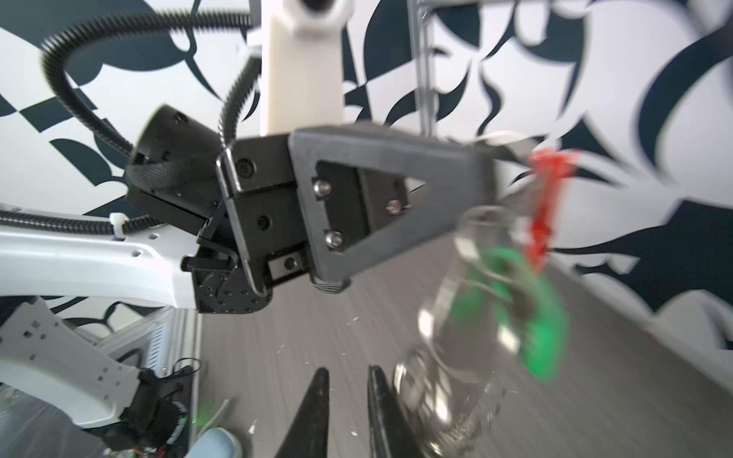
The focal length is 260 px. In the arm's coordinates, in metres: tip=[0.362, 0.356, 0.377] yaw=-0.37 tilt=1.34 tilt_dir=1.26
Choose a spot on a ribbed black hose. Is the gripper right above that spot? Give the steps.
Ribbed black hose: pixel (57, 53)
Spot straight below the gripper: below the picture
Offset right in the picture ≈ -0.119 m
Offset up in the picture ≈ 0.116 m
Picture right, in the arm's axes = (cos(yaw), sin(yaw)) = (cos(-0.37), sin(-0.37)) = (0.932, -0.362)
Picture up, in the arm's axes = (-sin(yaw), cos(yaw)) = (0.362, 0.932)
Move = offset right × picture right + offset up × picture up = -0.119 × (0.932, -0.362) + 0.116 × (0.362, 0.932) = (-0.069, 0.151) m
Target = tip + move = (0.362, 0.356) + (-0.069, 0.151) = (0.293, 0.507) m
Length of the move = √((-0.069)² + 0.151²) = 0.166 m
Lined up (within 0.02 m)? 0.166 ≥ 0.02, so no
